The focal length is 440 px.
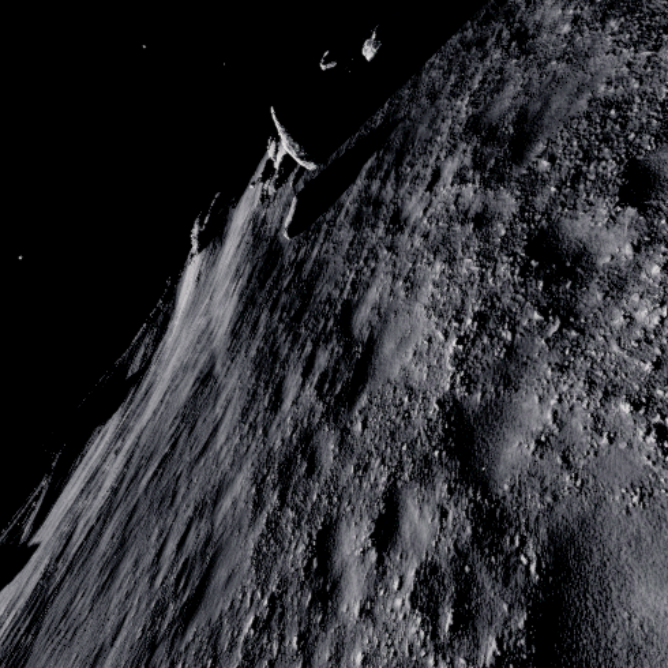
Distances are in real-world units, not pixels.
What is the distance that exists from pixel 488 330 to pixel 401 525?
2161mm

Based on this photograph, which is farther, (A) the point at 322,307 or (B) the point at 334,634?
(A) the point at 322,307

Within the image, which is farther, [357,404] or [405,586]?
[357,404]

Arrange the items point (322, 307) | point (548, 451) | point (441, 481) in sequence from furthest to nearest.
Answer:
point (322, 307) → point (441, 481) → point (548, 451)

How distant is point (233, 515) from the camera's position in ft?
24.6

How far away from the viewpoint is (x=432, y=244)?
655cm

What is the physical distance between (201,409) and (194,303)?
1302cm

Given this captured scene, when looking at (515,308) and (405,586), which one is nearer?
(405,586)

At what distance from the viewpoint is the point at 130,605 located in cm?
917

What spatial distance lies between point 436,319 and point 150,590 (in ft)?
24.9

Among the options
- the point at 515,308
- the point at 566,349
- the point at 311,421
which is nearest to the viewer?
the point at 566,349

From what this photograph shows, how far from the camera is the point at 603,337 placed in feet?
11.4

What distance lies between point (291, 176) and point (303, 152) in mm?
3341

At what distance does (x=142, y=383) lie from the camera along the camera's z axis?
33.8 m

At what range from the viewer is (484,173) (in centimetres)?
627

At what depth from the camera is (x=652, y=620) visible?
235 cm

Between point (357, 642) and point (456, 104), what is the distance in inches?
357

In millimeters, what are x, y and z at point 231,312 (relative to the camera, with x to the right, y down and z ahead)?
(-3605, -803, 15743)

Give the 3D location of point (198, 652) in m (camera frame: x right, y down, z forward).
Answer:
(-1.77, 4.18, 6.14)

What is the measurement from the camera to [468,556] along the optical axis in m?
3.50

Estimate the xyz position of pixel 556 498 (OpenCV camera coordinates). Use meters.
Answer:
(1.63, 1.19, 3.13)

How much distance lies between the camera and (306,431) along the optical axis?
696cm

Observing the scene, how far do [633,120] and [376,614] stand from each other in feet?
18.3
